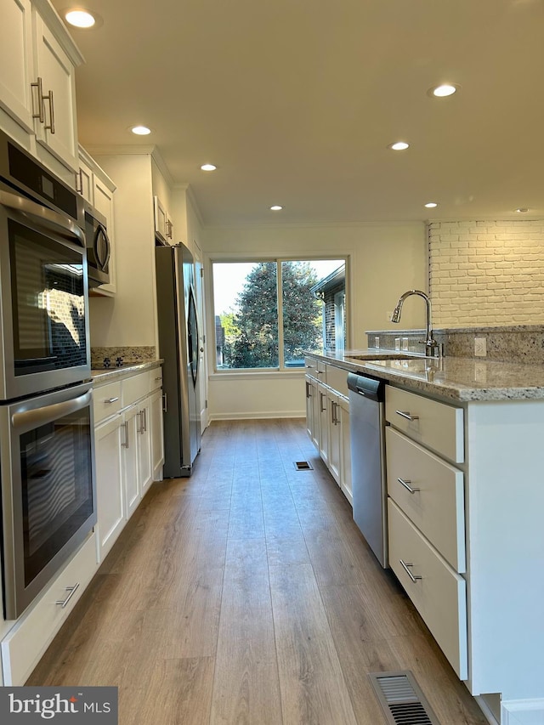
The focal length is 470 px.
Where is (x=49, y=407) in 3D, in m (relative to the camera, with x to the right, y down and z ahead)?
(-0.66, 0.13, 1.40)

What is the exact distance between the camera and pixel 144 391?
2939 mm

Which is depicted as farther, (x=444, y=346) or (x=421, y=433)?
(x=444, y=346)

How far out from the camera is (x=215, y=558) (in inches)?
86.7

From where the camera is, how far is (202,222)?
577 cm

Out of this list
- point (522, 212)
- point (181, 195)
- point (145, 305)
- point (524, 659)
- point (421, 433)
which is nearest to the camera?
point (524, 659)

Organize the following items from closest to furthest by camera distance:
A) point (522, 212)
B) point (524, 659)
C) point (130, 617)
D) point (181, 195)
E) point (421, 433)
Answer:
point (524, 659), point (421, 433), point (130, 617), point (181, 195), point (522, 212)

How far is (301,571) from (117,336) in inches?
86.6

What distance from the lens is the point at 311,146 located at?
11.8ft

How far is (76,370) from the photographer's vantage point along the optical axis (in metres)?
1.67

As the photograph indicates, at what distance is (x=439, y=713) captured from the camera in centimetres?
126

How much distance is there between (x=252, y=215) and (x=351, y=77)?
299 centimetres

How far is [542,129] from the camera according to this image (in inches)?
136

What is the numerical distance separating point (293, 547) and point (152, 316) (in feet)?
6.46

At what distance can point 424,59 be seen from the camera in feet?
8.19

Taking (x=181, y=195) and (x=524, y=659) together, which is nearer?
(x=524, y=659)

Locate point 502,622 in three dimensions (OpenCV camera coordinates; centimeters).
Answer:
(57, 64, 116)

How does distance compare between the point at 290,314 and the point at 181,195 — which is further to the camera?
the point at 290,314

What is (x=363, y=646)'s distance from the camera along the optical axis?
1.55 m

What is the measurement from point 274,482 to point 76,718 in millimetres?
2176

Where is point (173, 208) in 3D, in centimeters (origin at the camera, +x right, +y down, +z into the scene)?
(-91, -143, 439)

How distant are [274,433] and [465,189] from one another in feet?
10.5

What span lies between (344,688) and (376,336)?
10.8 feet
